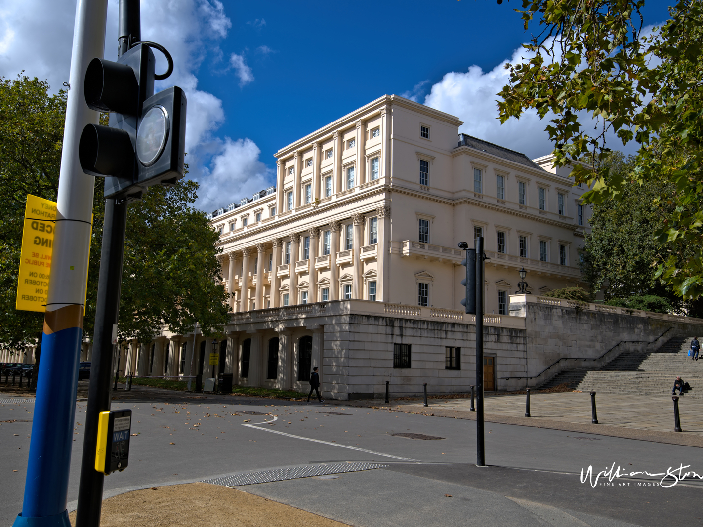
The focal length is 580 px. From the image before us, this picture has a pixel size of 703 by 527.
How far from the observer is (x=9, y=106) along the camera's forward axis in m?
27.1

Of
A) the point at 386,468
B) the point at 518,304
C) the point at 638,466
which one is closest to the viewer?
the point at 386,468

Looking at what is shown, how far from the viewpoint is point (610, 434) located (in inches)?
647

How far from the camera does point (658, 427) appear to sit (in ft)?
59.7

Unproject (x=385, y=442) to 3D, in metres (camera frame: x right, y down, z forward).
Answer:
(0.76, 4.00, 12.90)

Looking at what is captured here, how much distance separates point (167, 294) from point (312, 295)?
23.8 metres

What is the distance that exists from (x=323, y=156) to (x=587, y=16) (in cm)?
4628

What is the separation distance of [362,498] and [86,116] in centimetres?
511

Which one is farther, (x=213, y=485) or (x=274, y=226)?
(x=274, y=226)

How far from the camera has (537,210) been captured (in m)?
53.2

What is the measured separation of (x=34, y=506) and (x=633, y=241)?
49.3 metres

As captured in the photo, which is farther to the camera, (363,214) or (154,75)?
(363,214)

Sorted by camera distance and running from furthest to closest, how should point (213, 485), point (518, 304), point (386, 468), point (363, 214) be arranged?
point (363, 214), point (518, 304), point (386, 468), point (213, 485)

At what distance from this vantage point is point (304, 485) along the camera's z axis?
23.9 feet

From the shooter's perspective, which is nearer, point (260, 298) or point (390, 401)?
point (390, 401)

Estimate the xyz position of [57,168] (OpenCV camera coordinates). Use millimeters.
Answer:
(-13870, -4475, 26924)

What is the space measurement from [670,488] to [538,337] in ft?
103

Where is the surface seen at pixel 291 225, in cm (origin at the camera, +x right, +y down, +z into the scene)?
(-567, -356, 5457)

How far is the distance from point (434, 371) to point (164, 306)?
1560 cm

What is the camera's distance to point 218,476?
312 inches

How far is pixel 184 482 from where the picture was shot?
7.66 metres

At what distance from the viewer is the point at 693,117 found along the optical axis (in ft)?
25.1

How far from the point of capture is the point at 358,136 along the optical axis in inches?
1894
